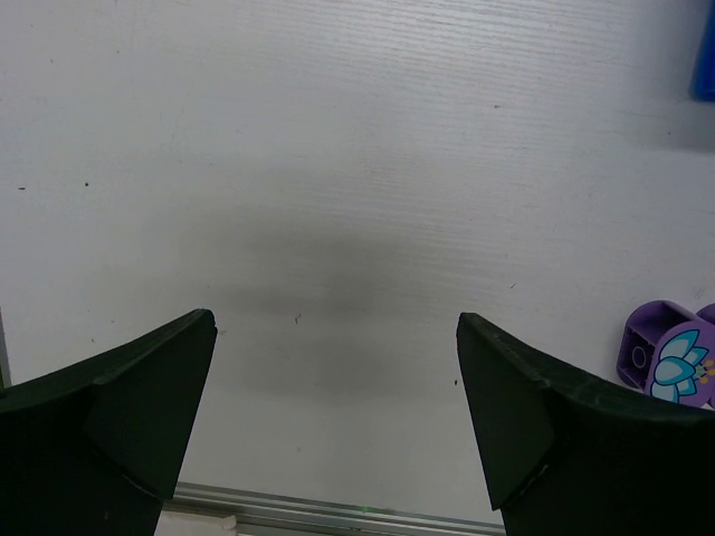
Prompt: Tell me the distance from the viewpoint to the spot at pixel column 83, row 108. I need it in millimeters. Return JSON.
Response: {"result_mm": 253}

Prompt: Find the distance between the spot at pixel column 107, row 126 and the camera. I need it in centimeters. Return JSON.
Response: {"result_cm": 25.5}

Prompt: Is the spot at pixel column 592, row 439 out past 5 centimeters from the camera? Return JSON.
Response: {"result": true}

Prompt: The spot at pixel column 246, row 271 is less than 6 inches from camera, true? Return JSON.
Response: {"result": false}

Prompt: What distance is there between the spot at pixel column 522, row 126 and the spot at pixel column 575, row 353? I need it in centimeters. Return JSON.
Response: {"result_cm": 15.0}

